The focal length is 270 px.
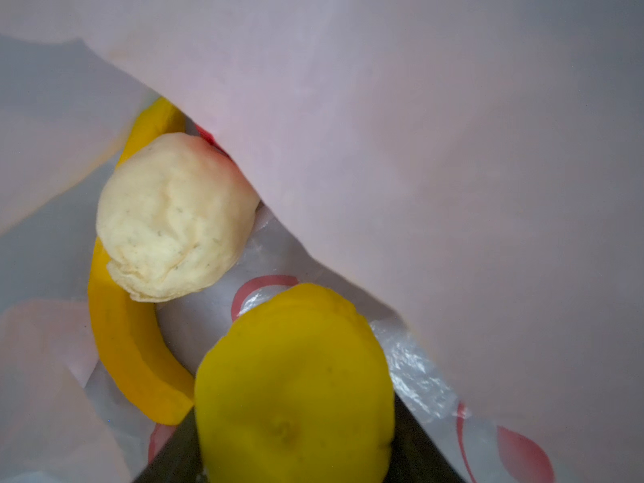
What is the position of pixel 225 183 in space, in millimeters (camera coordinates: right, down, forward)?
(-44, -24, 118)

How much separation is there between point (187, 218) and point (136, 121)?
64mm

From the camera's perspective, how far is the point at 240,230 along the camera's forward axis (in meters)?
0.126

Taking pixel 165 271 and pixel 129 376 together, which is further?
pixel 129 376

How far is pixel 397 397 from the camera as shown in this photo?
83 mm

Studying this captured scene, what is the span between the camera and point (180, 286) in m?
0.114

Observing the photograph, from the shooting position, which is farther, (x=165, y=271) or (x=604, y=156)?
(x=604, y=156)

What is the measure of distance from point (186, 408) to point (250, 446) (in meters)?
0.130

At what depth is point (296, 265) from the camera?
0.522 feet

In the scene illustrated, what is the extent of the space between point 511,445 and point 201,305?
0.176 metres

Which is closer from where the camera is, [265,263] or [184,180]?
[184,180]

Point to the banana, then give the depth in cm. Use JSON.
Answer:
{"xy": [125, 343], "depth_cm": 15.5}

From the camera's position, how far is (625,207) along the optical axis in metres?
0.137

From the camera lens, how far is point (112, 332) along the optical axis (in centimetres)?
15.3

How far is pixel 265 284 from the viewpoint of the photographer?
164mm

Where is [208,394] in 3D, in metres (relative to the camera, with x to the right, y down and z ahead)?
(-0.029, 0.037, 0.067)

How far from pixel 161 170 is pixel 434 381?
0.165 metres

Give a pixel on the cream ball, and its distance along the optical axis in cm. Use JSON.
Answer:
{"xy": [174, 218], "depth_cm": 10.7}

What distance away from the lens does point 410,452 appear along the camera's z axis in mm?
66
